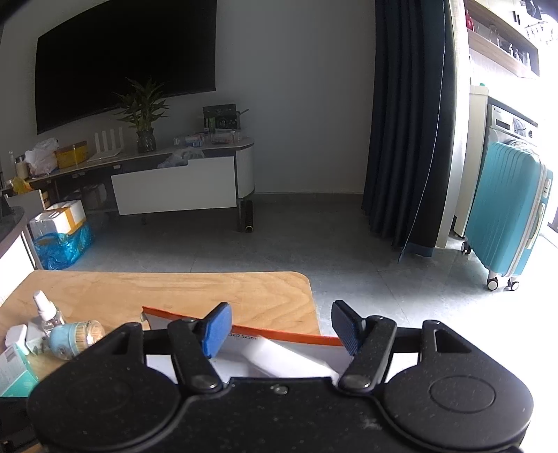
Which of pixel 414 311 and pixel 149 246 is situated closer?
pixel 414 311

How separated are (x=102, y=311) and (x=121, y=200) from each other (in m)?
0.95

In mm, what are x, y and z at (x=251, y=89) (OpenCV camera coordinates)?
(-157, -850, 1227)

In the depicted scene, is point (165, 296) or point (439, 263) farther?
point (439, 263)

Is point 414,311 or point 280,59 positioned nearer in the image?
point 414,311

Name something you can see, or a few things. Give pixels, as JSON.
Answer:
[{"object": "white carton", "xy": [279, 355]}]

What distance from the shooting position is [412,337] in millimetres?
83

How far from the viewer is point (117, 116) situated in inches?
46.74

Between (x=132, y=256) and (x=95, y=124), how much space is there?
92.2 centimetres

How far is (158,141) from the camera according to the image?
4.361ft

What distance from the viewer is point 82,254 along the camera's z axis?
1.09m

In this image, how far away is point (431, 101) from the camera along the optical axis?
2.451 feet

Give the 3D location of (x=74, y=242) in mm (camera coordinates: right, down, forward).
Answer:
(-1056, -17, 1026)

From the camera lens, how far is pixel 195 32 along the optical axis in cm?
99.1

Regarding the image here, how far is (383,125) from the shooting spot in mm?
1163

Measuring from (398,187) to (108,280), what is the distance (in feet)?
3.73

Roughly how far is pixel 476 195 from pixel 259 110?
1.24m

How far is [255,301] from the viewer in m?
0.33
